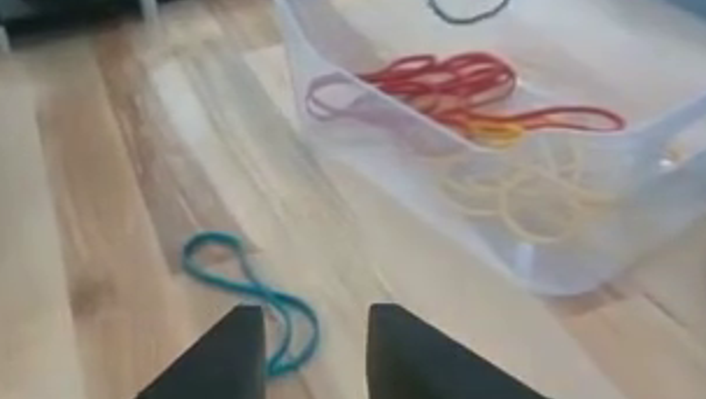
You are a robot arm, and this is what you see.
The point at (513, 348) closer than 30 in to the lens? Yep
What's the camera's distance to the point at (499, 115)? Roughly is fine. I'd say 16 in.
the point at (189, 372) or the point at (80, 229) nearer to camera That's the point at (189, 372).
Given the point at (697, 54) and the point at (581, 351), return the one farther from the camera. The point at (697, 54) is deeper.
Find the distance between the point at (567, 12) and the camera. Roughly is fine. It's about 20 in away.
